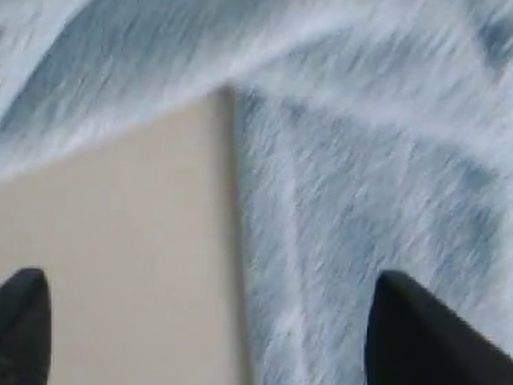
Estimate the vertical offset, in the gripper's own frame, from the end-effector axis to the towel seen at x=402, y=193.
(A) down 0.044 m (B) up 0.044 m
(A)
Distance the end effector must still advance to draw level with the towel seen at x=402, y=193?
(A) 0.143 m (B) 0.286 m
(A)
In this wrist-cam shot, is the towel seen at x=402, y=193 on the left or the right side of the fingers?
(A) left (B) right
(B)
